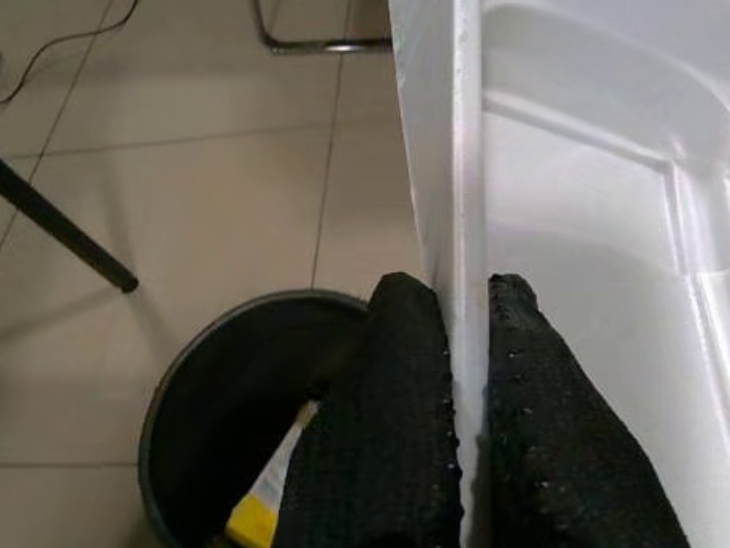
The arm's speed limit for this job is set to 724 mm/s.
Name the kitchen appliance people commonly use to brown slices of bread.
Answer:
a toaster
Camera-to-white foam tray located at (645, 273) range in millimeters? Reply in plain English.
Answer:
156 mm or so.
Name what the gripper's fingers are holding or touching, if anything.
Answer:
the edge of a white plastic tray
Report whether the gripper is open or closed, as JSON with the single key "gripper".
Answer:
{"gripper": "closed"}
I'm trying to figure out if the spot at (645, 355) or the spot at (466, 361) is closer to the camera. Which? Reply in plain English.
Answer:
The spot at (466, 361) is nearer.
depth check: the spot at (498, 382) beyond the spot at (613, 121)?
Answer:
No.
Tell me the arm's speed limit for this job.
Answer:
724 mm/s
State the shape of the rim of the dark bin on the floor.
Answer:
round
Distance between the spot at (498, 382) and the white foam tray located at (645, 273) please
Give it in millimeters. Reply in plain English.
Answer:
I get 106 mm.
